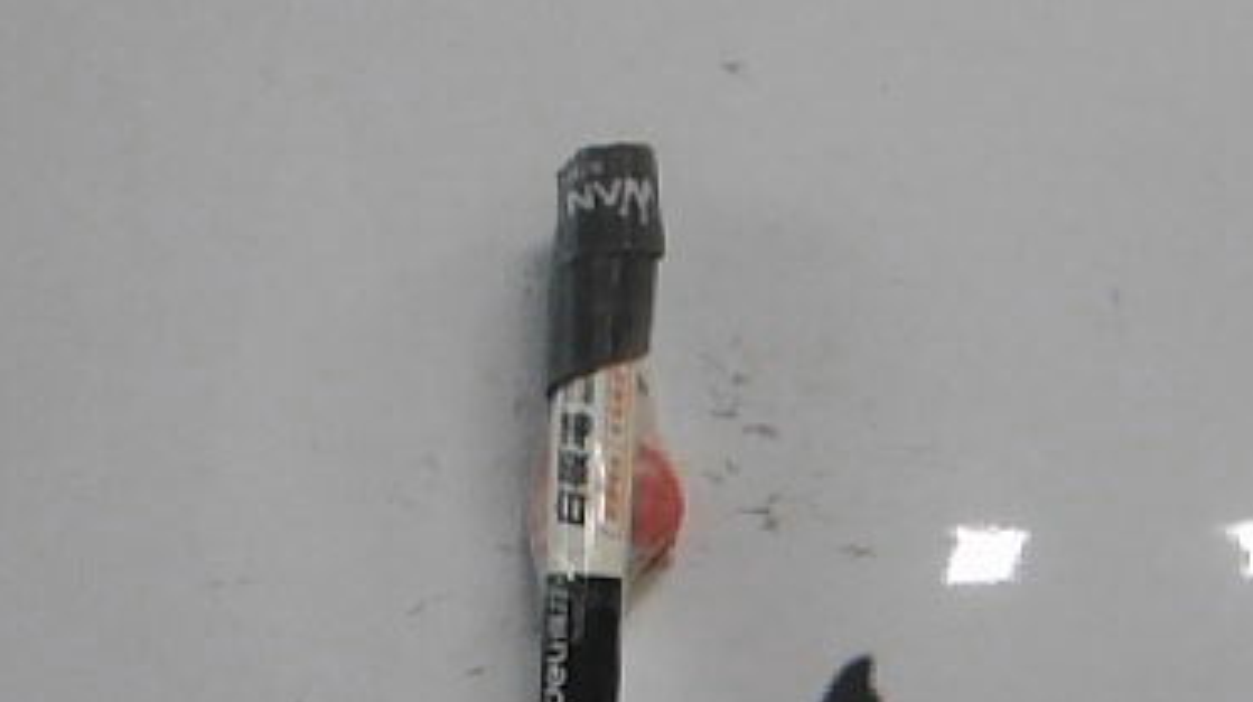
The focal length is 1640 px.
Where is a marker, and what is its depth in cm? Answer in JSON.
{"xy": [606, 250], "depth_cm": 30.6}
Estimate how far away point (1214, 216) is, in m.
0.333
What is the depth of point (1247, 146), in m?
0.335
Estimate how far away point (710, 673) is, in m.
0.327
